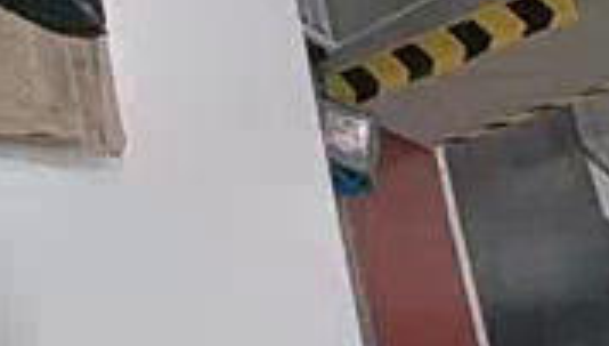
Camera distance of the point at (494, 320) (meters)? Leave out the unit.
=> 3.08
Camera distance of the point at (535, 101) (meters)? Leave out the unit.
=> 2.68
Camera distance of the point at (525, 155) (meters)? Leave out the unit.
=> 4.52
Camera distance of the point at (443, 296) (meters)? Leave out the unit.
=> 2.70
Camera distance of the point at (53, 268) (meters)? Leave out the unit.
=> 0.30
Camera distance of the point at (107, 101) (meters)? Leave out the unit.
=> 0.34
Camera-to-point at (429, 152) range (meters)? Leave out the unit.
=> 3.05
